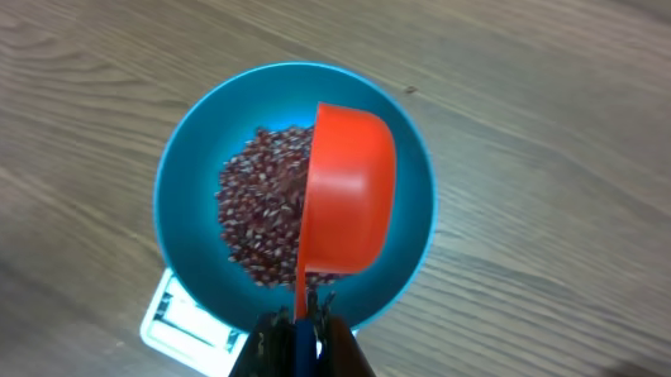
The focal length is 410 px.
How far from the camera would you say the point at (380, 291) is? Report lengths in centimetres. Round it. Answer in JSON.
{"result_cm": 25}
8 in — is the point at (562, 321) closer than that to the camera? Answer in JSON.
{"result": false}
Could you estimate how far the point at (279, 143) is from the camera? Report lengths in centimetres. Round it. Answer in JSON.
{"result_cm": 30}
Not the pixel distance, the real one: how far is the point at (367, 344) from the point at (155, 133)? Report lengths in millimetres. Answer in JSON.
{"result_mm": 252}
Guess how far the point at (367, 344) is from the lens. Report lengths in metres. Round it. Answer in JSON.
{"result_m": 0.33}
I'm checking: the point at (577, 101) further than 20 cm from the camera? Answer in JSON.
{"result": true}
